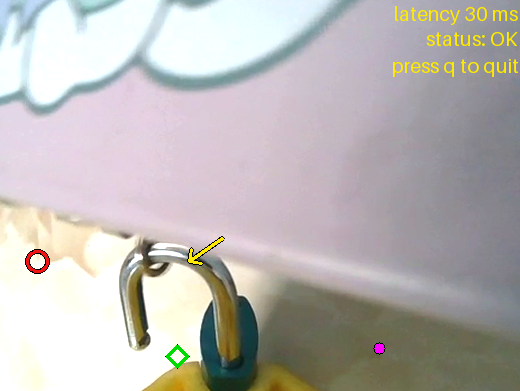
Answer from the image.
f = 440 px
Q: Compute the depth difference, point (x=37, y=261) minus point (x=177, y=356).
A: 4.3 cm, approximately.
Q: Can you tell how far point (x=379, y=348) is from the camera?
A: Roughly 9.3 cm.
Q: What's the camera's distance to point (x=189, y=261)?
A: The depth is 7.1 cm.
